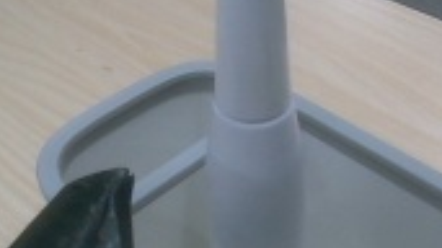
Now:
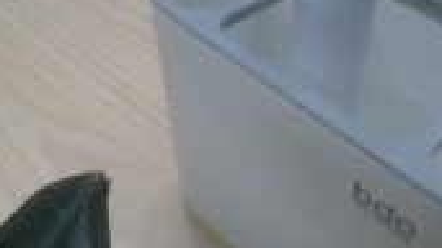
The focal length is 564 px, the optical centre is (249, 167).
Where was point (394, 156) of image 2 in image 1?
out of view
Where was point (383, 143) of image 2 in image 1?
out of view
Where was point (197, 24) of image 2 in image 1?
hidden
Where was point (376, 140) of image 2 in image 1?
out of view
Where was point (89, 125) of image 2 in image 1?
out of view
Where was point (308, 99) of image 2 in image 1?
out of view
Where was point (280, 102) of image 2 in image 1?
out of view
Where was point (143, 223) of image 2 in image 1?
out of view
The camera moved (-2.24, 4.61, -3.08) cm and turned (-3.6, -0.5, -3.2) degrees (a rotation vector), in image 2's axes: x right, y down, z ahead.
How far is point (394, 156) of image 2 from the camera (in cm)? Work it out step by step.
In image 1: out of view, so can't triangulate
Depth ≈ 13.9 cm
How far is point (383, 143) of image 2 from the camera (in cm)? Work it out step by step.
In image 1: out of view, so can't triangulate
Depth ≈ 14.1 cm
